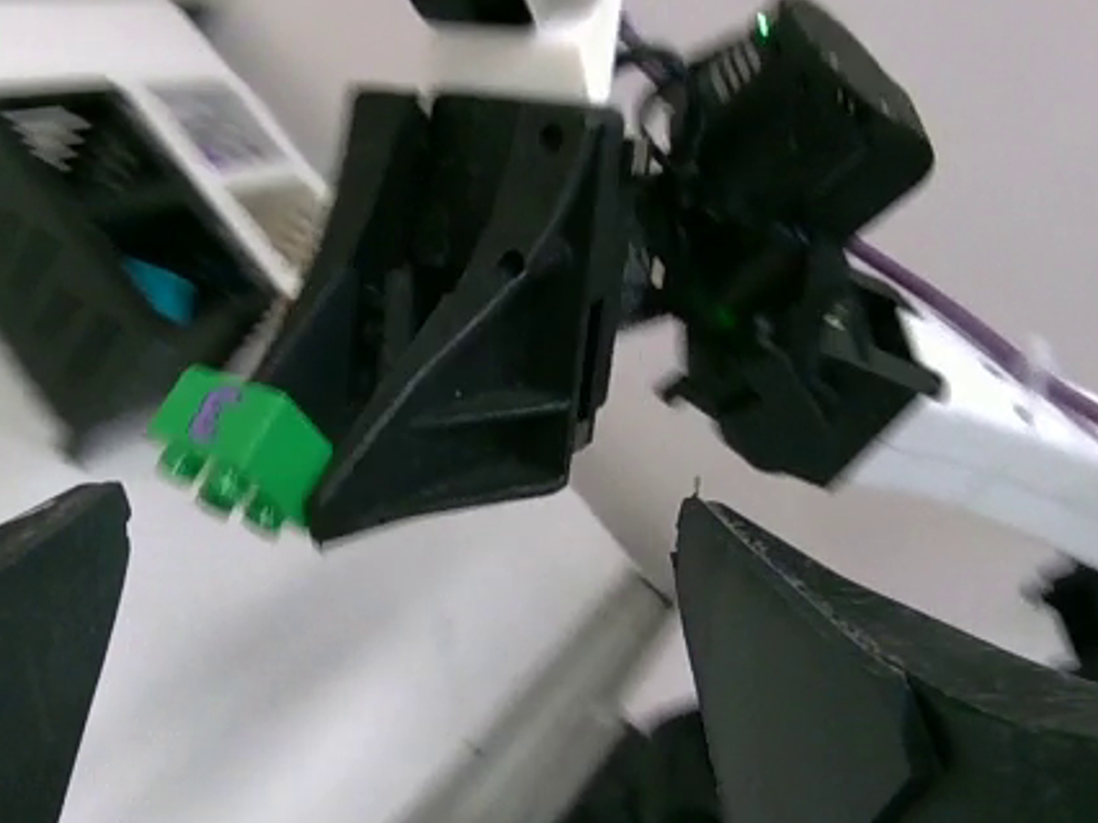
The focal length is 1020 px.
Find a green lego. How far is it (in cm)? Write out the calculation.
Pixel: (233, 432)
Edge pixels: (157, 413), (319, 482)
Size in pixels = sqrt((319 - 157)**2 + (482 - 413)**2) = 176 px
Actual size ~ 3.9 cm
Distance from the camera = focal length * actual size / size in pixels = 1020 * 3.9 / 176 = 22.6 cm
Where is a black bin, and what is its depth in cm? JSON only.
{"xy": [60, 192], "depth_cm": 56.3}
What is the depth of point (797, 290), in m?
0.328
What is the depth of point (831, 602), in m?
0.099
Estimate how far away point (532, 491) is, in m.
0.269
